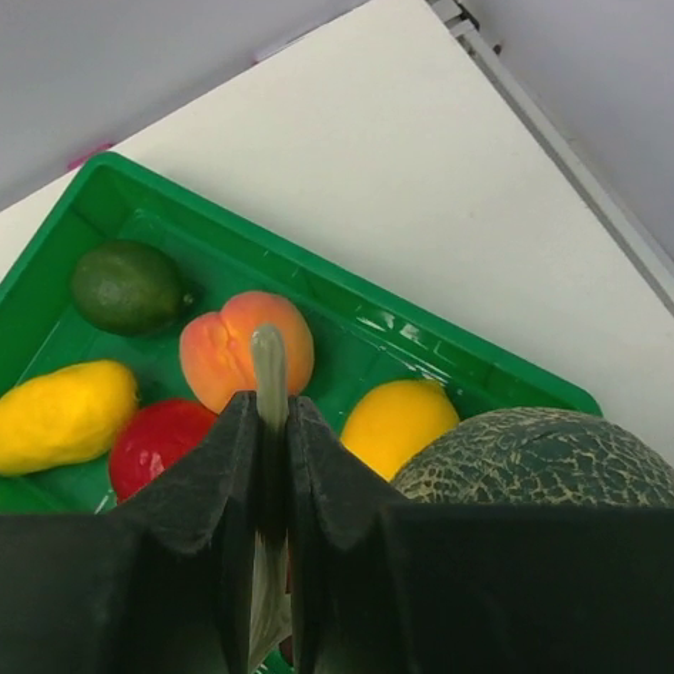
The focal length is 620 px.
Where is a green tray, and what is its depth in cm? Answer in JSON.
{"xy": [382, 339], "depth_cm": 40.5}
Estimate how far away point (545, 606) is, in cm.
3.0
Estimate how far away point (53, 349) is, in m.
0.459
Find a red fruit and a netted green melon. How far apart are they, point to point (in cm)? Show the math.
Red fruit: at (168, 428), depth ~ 35.9 cm
Netted green melon: at (525, 456), depth ~ 19.5 cm
Offset in the image plane ~ 14.4 cm
Depth offset = 35.9 - 19.5 = 16.4 cm
Distance = sqrt(offset in the image plane**2 + depth offset**2) = sqrt(14.4**2 + 16.4**2) = 21.8 cm
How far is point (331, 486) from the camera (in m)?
0.088
